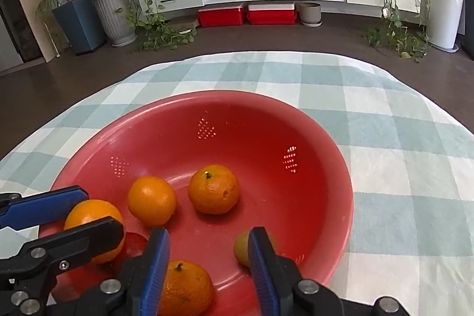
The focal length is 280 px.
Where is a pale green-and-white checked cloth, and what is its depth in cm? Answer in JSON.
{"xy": [435, 260], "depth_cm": 13.4}
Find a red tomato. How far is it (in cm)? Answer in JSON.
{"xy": [134, 243], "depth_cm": 17.1}
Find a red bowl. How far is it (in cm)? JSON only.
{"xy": [290, 168], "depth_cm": 18.9}
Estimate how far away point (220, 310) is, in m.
0.14
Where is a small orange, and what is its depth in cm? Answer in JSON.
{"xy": [152, 198], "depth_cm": 18.6}
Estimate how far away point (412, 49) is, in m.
1.21
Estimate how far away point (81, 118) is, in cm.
35.2
